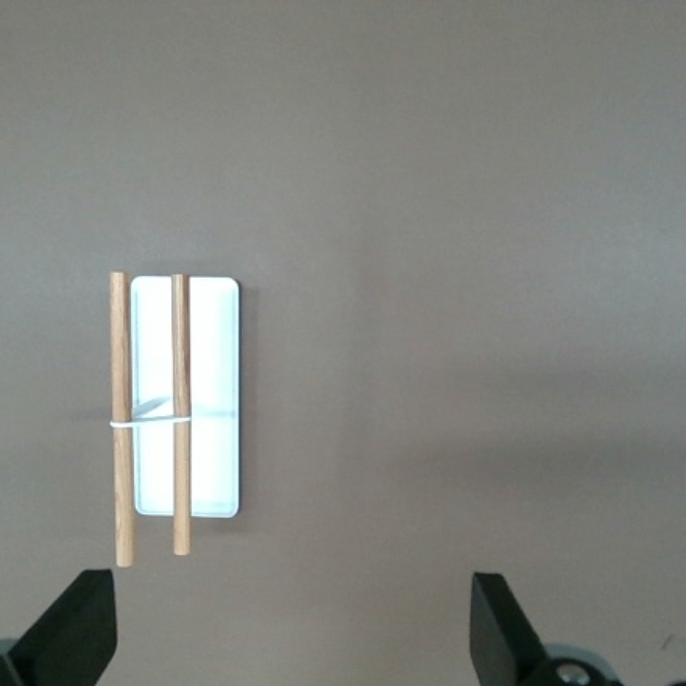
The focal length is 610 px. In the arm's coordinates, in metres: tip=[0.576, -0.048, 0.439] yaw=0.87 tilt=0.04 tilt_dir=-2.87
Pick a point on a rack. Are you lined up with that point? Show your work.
Rack: pixel (209, 392)
Where the gripper would land: (336, 414)
Gap right in the picture ≈ -0.123 m
Gap up in the picture ≈ 0.025 m
Picture right, in the arm's axes = (cos(yaw), sin(yaw)) = (cos(0.87), sin(0.87)) = (0.645, 0.764)
Picture up, in the arm's axes = (-sin(yaw), cos(yaw)) = (-0.764, 0.645)
Move = gap right × picture right + gap up × picture up = -0.123 × (0.645, 0.764) + 0.025 × (-0.764, 0.645) = (-0.098, -0.078) m
Goal = tip + move = (0.576, -0.048) + (-0.098, -0.078) = (0.478, -0.126) m
Length of the move = √((-0.098)² + (-0.078)²) = 0.125 m
Lined up (within 0.02 m)? 0.125 ≥ 0.02, so no
